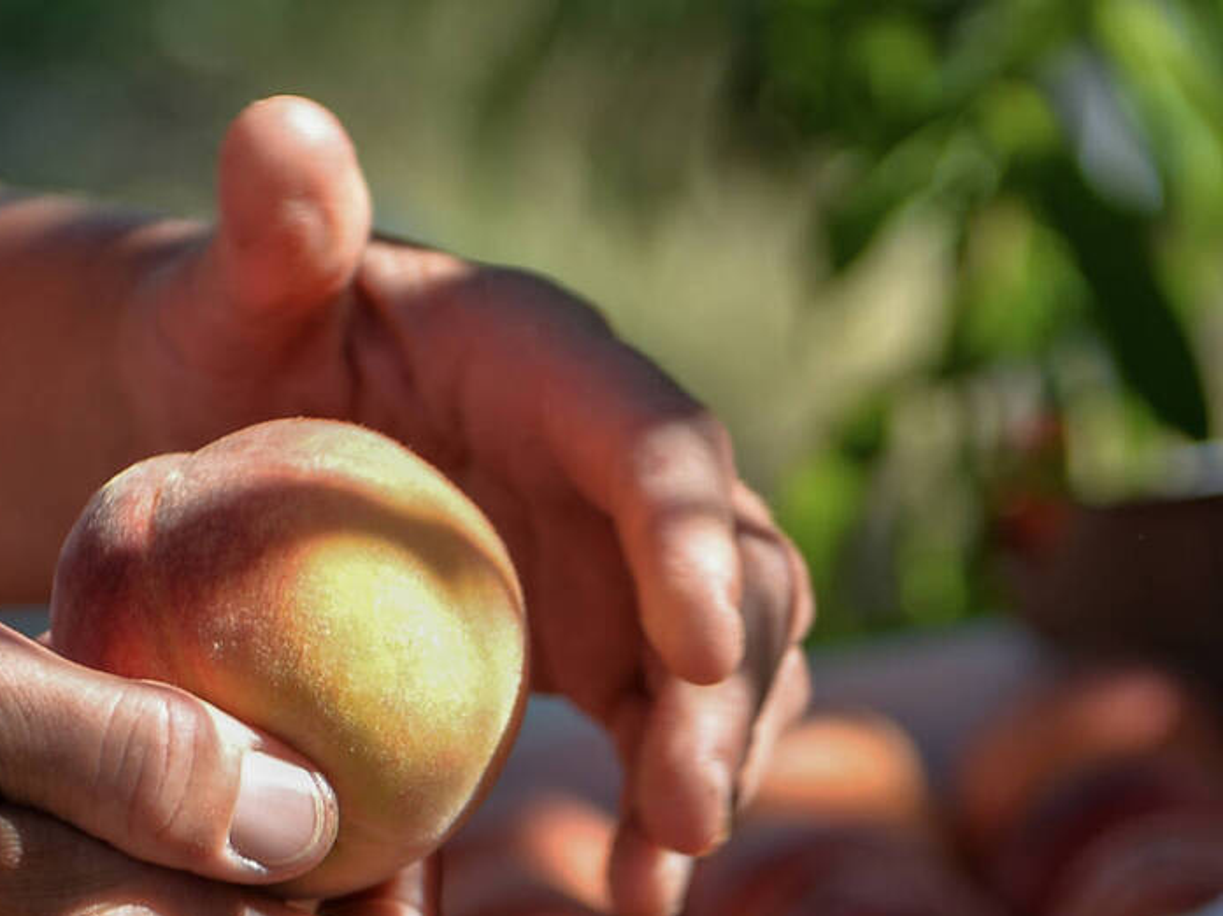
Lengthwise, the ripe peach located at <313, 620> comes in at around 3.0 inches.
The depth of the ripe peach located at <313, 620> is 24.0 inches.
